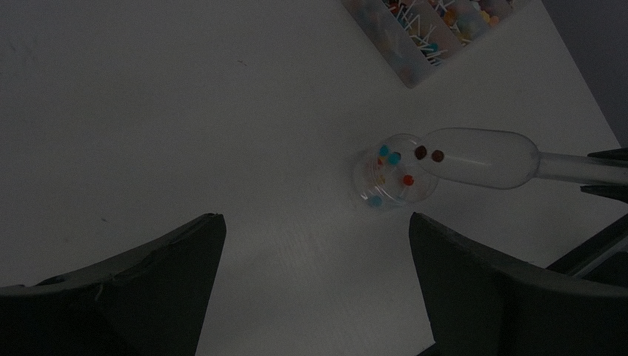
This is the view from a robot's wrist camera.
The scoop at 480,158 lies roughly 23 centimeters from the fingertips.
